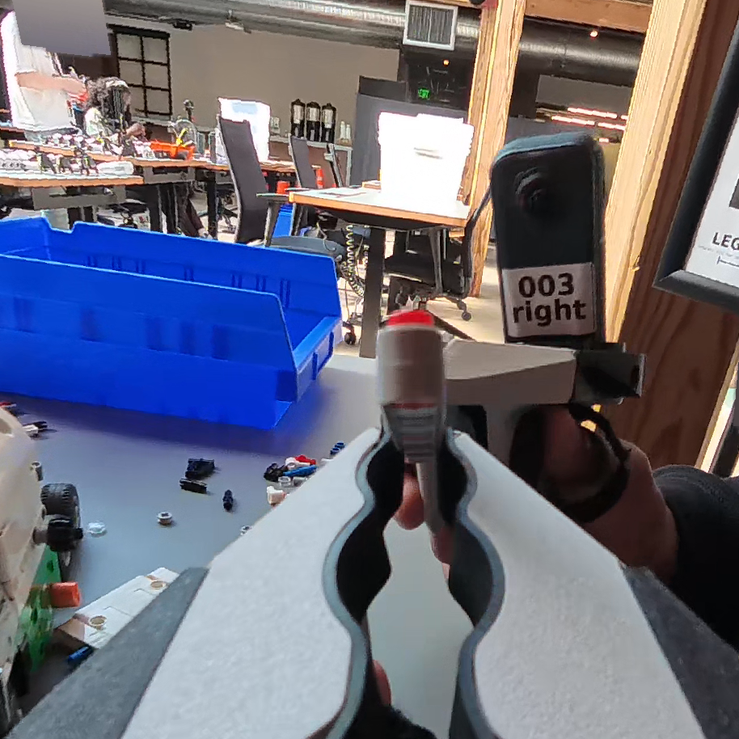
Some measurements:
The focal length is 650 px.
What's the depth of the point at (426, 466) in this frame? 14 cm
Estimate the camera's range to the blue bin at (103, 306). 48 cm
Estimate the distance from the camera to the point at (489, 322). 445 cm
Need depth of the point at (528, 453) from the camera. 20 cm
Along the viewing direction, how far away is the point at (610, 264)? 87 cm
